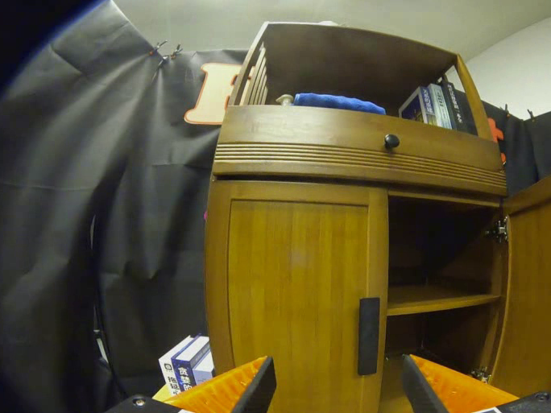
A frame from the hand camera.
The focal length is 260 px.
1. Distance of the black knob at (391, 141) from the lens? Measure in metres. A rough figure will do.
0.37 metres
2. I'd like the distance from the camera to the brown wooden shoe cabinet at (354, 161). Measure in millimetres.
375 millimetres
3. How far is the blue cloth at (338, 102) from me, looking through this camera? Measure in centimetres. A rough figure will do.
43 centimetres
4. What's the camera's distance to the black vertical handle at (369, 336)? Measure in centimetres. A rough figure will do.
30 centimetres
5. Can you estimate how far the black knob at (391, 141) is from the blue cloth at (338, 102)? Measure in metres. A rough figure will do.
0.14 metres
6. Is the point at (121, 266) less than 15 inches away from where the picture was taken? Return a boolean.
false
